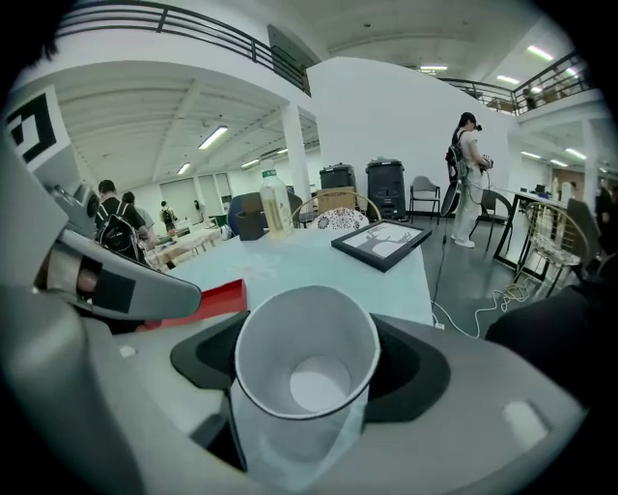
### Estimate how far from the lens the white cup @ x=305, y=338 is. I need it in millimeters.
104 mm

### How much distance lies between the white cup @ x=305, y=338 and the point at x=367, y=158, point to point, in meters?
3.048 m

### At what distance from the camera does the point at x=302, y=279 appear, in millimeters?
246 mm

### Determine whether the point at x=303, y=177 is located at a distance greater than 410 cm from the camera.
No

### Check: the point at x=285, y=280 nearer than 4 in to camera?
No

